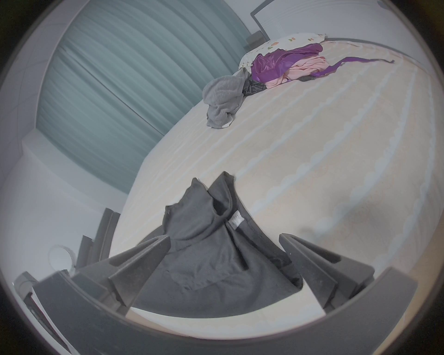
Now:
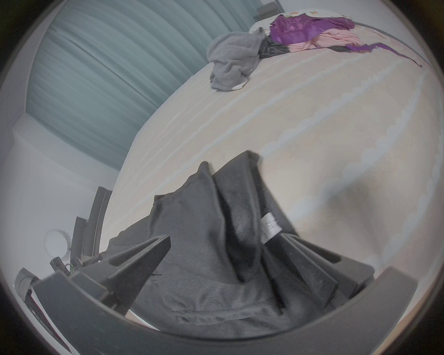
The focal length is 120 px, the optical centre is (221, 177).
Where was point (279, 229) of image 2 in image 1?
[243, 219]
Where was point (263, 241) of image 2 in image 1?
[234, 228]
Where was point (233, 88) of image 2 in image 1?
[222, 126]
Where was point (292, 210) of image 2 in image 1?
[251, 208]
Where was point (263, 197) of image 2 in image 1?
[235, 201]
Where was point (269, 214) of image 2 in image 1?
[237, 211]
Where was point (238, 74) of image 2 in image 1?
[225, 115]
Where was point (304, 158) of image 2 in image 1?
[260, 177]
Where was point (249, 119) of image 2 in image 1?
[231, 152]
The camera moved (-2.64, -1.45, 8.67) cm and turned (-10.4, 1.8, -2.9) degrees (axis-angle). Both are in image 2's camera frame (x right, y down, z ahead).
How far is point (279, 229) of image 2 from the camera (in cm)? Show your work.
Same point in image 1: (243, 219)
Lens distortion: too large to triangulate
Estimated depth ≈ 9.6 cm
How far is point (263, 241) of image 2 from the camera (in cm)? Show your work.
Same point in image 1: (234, 228)
Lens distortion: too large to triangulate
Estimated depth ≈ 9.8 cm
